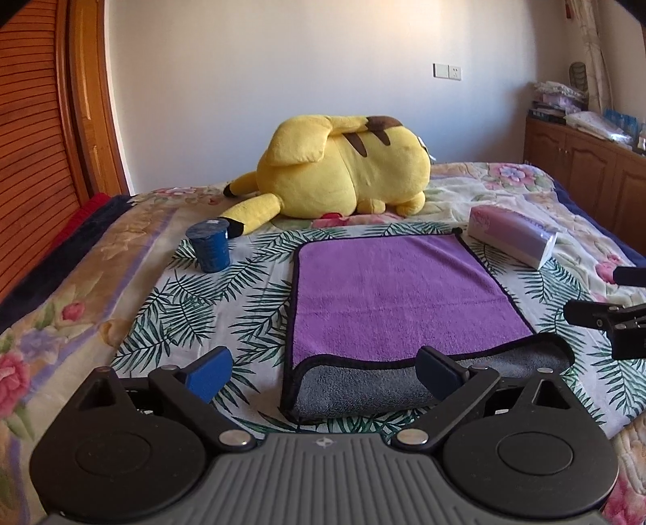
<question>Can you tell if the spot at pixel 126,303 is closer to the camera than the spot at pixel 125,192?
A. Yes
B. No</question>
<answer>A.</answer>
<question>I'm trying to tell which is farther from the camera, the spot at pixel 486,339 or the spot at pixel 530,369.
A. the spot at pixel 486,339
B. the spot at pixel 530,369</question>
<answer>A.</answer>
<question>How far into the scene is the spot at pixel 481,190, counting from the camera?
A. 1171 millimeters
B. 1797 millimeters
C. 498 millimeters
D. 764 millimeters</question>
<answer>D.</answer>
<question>What is the distance between the camera and the spot at pixel 426,80?
A. 1312 millimeters
B. 719 millimeters</question>
<answer>A.</answer>
<question>What is the distance between the spot at pixel 125,192 and the spot at pixel 426,80, measured point to point?
A. 1850 millimeters
B. 2636 millimeters</question>
<answer>A.</answer>
<question>I'd like the distance from the camera to the spot at pixel 189,75.
A. 1967 millimeters
B. 3183 millimeters
C. 751 millimeters
D. 1216 millimeters</question>
<answer>D.</answer>
